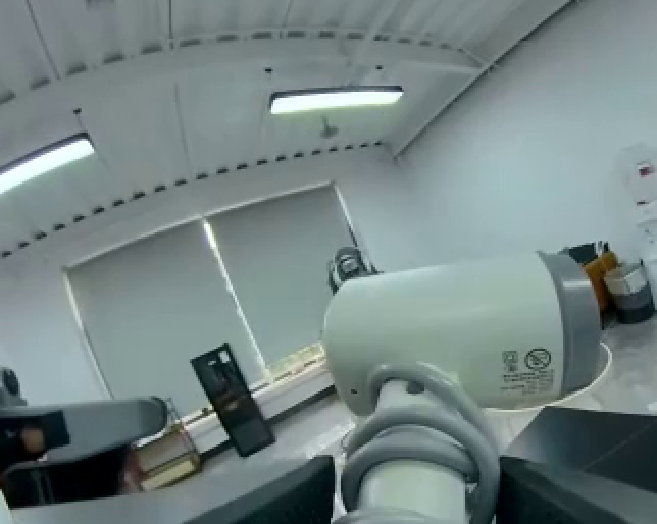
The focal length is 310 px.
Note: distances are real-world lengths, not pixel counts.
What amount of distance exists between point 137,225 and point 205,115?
5.362 feet

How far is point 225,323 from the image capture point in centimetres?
369.2

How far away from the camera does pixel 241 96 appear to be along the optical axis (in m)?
2.610

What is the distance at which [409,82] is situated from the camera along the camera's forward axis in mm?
3093

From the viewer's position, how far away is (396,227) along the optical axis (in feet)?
14.437

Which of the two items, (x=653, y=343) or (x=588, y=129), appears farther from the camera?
(x=588, y=129)

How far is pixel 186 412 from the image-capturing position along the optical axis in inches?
131.30

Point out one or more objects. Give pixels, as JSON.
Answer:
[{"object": "barrel", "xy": [464, 325]}]

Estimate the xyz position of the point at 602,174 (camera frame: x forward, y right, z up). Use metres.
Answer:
(1.988, 2.319, 0.879)

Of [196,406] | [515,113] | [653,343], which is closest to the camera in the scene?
[653,343]

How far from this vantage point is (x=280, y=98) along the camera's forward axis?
223.7cm

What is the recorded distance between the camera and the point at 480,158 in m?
3.227

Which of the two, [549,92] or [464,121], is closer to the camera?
[549,92]

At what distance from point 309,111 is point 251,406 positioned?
9.777ft

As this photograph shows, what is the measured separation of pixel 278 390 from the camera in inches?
138.71

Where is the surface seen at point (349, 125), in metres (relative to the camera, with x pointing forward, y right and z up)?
(3.724, 0.207, 1.681)

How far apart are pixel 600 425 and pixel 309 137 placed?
3897mm

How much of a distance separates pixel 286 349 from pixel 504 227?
3.041 meters
